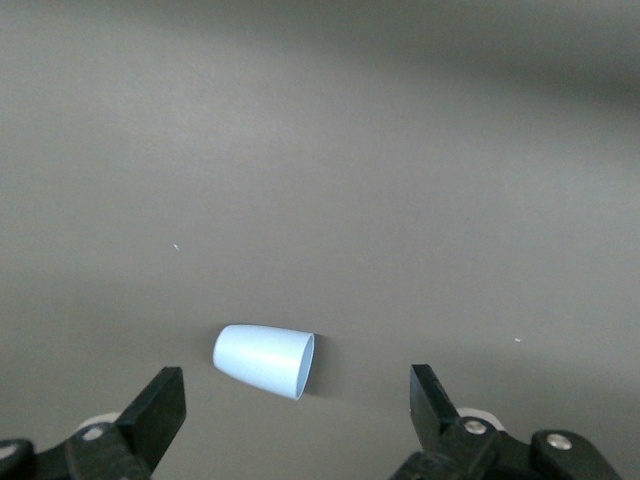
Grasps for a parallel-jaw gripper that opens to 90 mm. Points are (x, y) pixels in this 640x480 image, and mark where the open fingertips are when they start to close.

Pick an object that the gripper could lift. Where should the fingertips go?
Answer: [[254, 389], [267, 324]]

